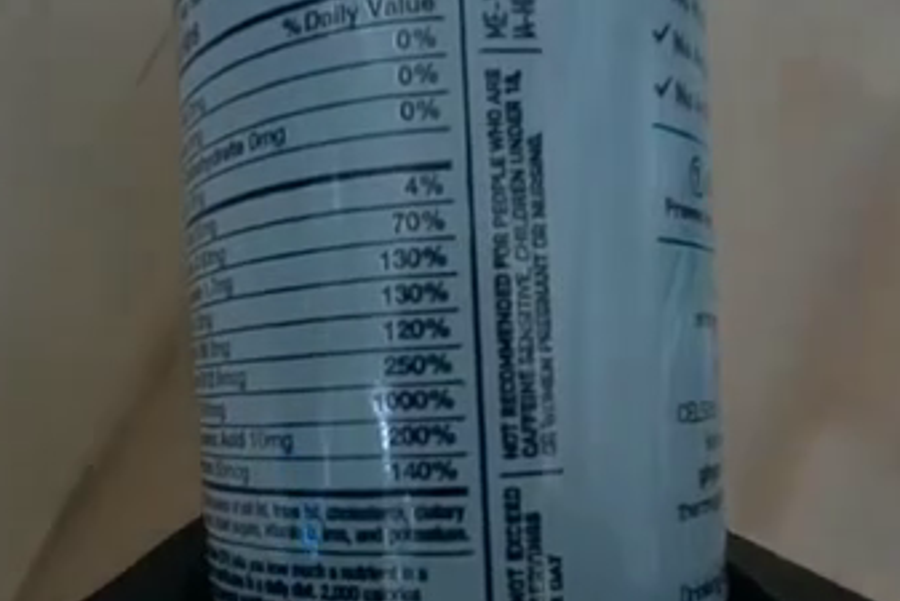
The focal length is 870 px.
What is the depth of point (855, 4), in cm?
20.3
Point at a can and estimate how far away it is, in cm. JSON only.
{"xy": [450, 209], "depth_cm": 7.1}
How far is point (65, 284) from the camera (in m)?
0.134
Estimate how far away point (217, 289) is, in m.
0.081
